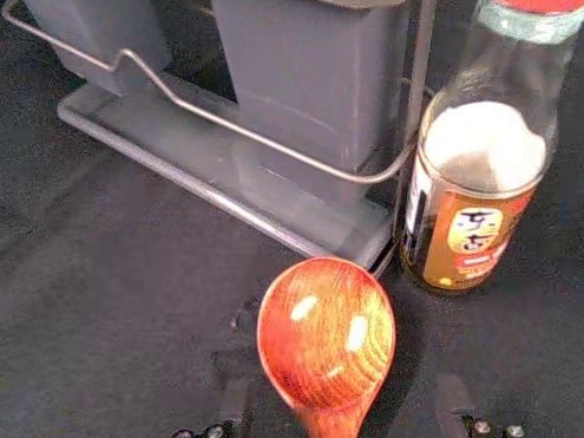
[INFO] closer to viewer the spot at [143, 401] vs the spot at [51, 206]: the spot at [143, 401]
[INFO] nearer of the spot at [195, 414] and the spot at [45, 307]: the spot at [195, 414]
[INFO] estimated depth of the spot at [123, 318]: 9.5 inches
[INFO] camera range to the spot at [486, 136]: 5.8 inches
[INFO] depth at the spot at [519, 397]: 8.0 inches
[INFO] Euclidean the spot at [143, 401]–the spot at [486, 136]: 7.4 inches
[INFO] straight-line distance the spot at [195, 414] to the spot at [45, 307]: 4.0 inches
